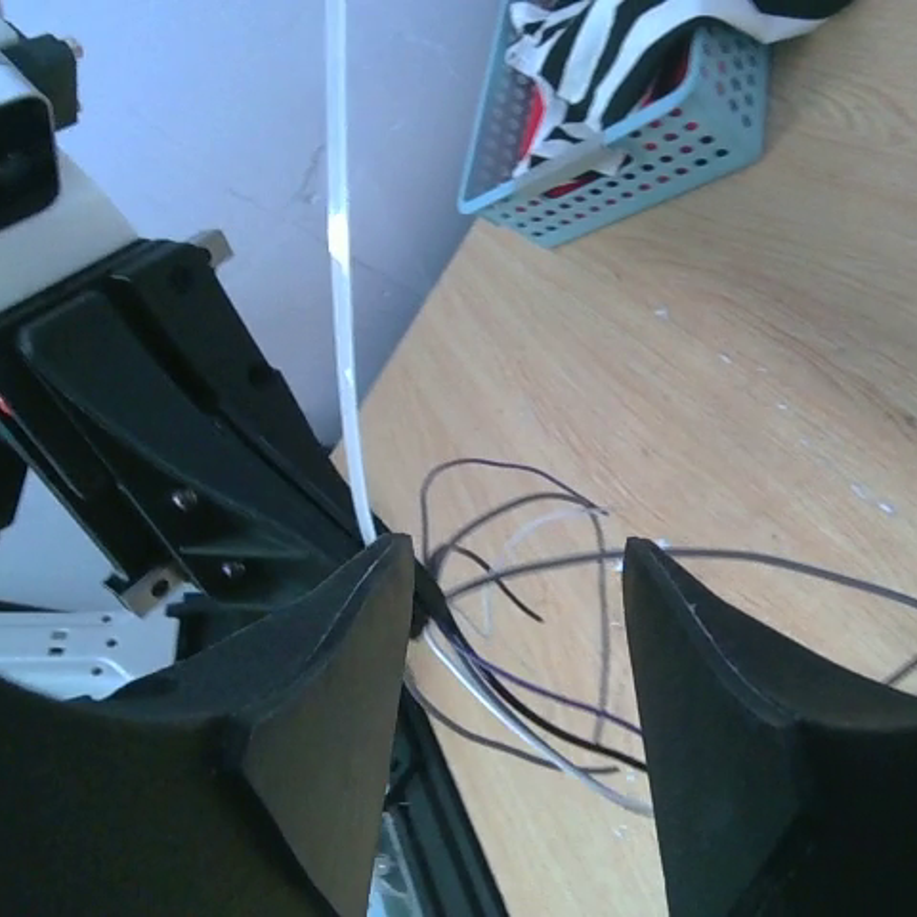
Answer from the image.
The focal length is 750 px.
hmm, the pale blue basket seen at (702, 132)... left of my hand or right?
right
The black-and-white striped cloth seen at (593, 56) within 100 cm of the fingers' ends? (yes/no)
yes
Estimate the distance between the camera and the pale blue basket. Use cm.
43.3 cm
